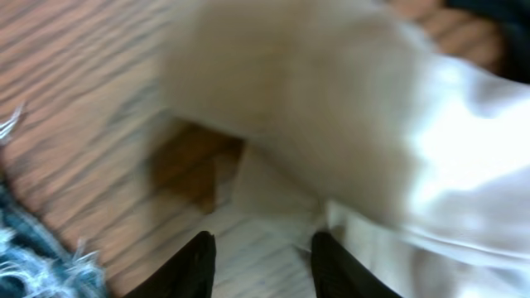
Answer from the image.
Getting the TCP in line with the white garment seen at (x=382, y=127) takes three centimetres right and five centimetres up.
